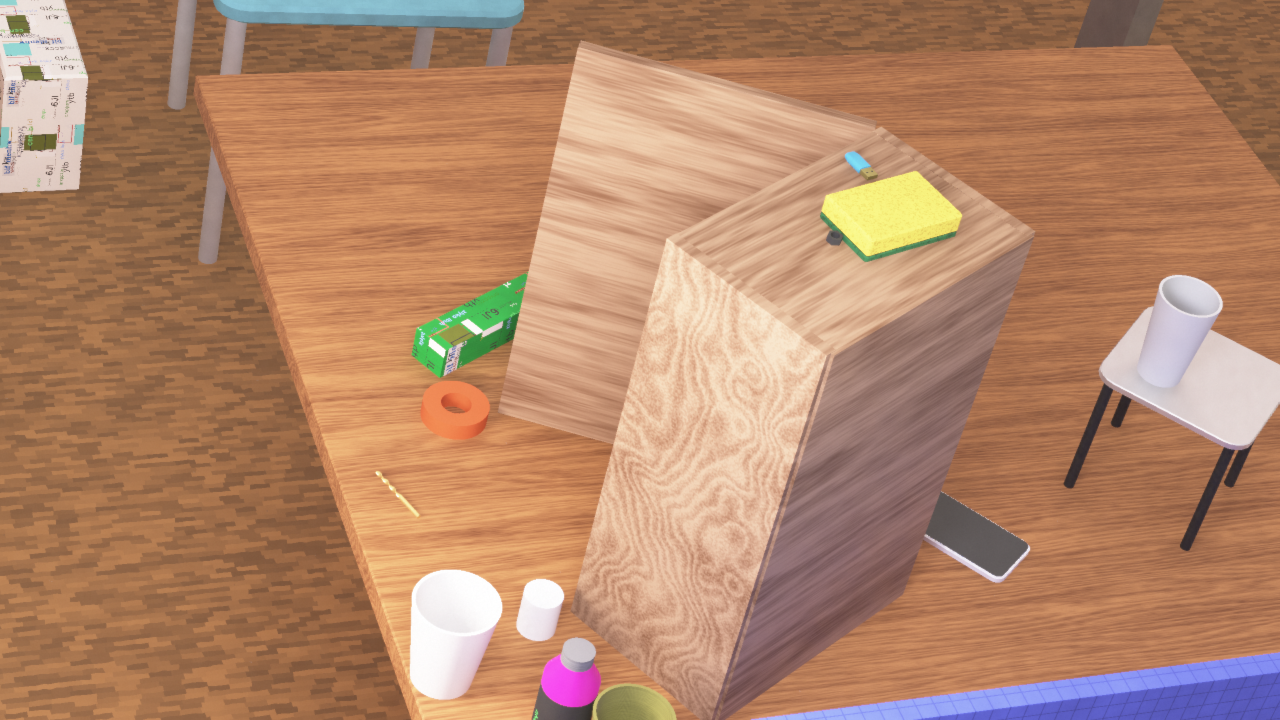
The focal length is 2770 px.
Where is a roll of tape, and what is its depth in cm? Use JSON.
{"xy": [450, 420], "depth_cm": 282.9}
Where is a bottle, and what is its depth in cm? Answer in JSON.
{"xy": [569, 684], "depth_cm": 248.6}
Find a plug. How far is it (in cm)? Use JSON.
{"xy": [860, 165], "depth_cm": 251.6}
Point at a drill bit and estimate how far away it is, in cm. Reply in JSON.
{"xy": [399, 496], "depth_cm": 275.2}
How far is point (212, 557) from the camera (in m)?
3.633
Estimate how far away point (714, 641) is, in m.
2.552
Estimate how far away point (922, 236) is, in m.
2.442
